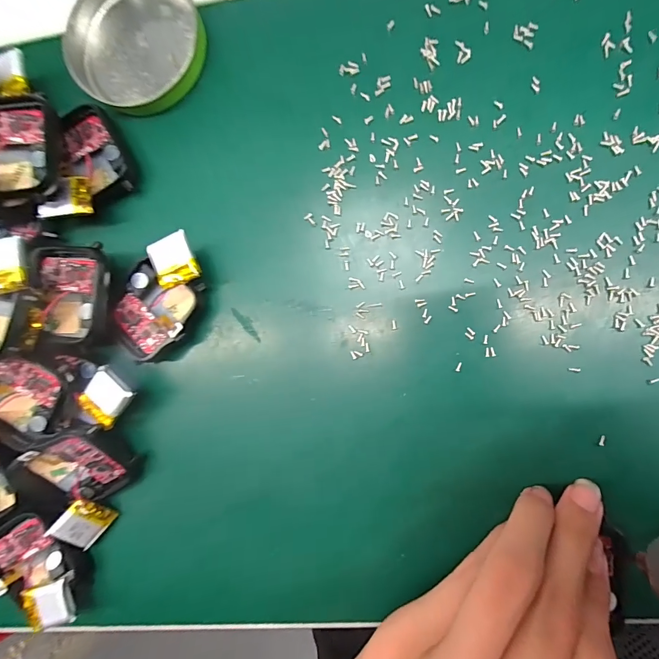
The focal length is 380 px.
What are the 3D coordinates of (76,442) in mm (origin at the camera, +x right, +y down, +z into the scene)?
(-108, 50, 179)

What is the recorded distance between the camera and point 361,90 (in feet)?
0.58

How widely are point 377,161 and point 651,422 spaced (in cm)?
16.3

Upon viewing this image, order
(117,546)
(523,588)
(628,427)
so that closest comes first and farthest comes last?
(523,588)
(628,427)
(117,546)

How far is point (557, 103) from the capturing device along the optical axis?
156mm

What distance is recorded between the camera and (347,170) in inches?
6.97

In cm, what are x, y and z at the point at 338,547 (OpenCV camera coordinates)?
(0.5, 10.1, 17.5)

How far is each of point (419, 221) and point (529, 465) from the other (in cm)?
11.6

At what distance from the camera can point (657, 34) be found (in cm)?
14.7

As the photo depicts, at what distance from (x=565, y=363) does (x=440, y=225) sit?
0.08 meters

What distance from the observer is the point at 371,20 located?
0.18m

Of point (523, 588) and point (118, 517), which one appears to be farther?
point (118, 517)

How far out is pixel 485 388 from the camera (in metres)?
0.16

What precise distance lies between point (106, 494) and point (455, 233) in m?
0.20

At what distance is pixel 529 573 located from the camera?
0.11 meters

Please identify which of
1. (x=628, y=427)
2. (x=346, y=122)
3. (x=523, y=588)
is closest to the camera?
(x=523, y=588)

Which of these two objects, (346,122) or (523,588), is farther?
(346,122)

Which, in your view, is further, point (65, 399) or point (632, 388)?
point (65, 399)

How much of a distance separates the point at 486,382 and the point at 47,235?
0.710 ft

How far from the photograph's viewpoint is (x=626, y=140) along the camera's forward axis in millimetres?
149

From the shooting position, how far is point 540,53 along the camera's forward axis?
15.9 centimetres

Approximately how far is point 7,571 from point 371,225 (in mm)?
234

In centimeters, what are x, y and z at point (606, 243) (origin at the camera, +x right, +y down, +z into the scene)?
(11.8, -3.6, 14.9)
